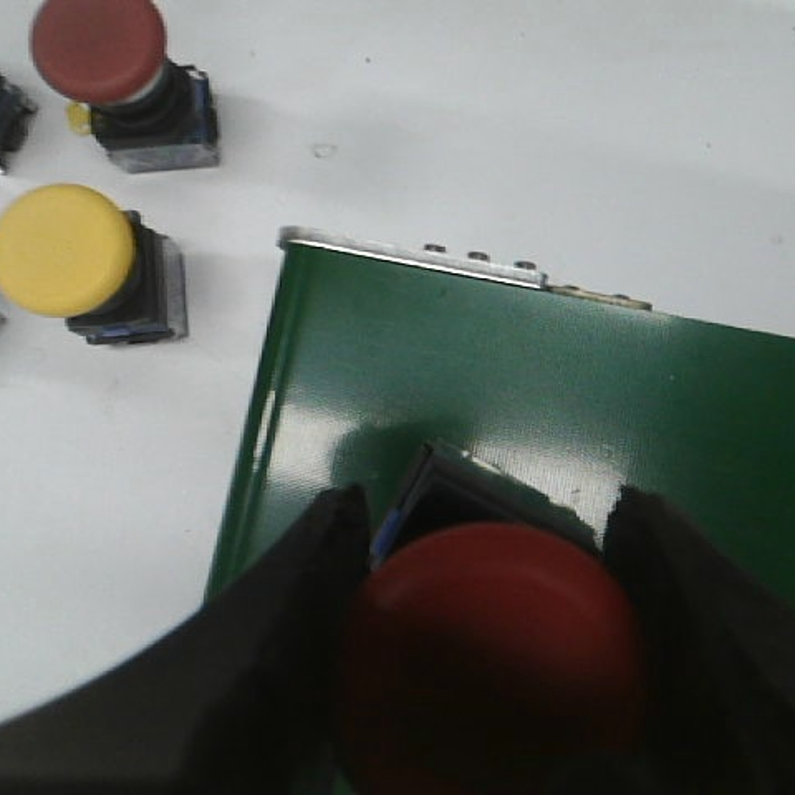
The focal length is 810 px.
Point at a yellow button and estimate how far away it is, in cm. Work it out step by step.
Location: (62, 249)
Edges: (55, 315), (71, 185)
Size in the image = sqrt((71 - 55)**2 + (315 - 185)**2) = 131 px
Actual size ~ 3.7 cm
Depth = focal length * actual size / size in the image = 810 * 3.7 / 131 = 22.9 cm
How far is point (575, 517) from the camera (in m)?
0.22
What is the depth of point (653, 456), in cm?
23.8
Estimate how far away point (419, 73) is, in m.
0.32
